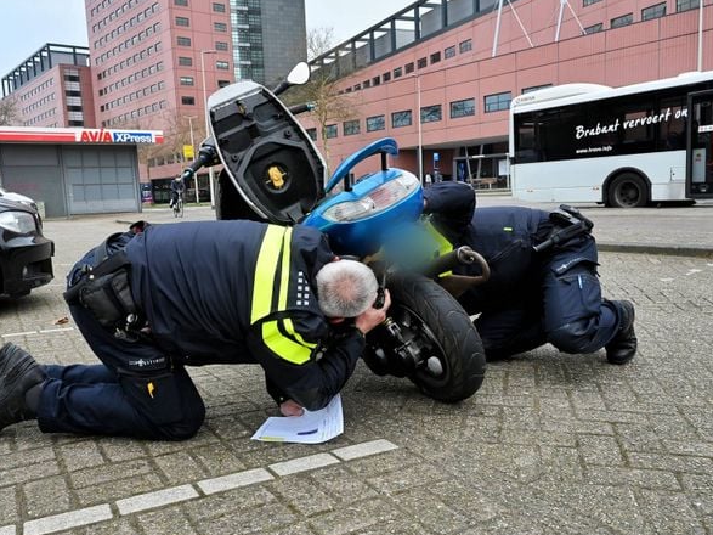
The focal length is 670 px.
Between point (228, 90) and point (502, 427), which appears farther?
point (228, 90)

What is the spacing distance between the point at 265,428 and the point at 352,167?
1.26 meters

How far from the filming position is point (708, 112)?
50.8ft

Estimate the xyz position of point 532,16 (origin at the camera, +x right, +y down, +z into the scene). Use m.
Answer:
(14.00, -19.98, 54.80)

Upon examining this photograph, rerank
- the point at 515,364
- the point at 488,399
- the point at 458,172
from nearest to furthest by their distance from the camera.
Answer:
the point at 488,399
the point at 515,364
the point at 458,172

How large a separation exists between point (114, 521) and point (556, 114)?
59.4 ft

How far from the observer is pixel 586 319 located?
11.7 ft

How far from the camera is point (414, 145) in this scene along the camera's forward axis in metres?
55.4

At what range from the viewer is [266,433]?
2868 mm

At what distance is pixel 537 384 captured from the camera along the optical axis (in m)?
3.56

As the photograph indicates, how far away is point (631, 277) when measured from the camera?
274 inches

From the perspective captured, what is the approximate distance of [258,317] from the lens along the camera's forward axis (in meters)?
2.44

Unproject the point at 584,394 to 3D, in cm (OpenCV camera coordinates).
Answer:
(113, 63, 337)

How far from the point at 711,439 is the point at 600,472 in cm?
61

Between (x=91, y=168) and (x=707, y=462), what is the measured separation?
33.1 m

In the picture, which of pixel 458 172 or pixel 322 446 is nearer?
pixel 322 446

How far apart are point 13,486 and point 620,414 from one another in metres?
2.54

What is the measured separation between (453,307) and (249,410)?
3.64 feet

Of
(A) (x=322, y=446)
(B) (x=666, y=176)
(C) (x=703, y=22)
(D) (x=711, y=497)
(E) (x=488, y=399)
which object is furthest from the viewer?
(C) (x=703, y=22)

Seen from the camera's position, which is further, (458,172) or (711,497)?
(458,172)

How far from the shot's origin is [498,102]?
160 feet

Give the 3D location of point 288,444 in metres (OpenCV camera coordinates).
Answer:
(-0.28, 0.74, 2.79)

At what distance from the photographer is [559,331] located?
3.55m
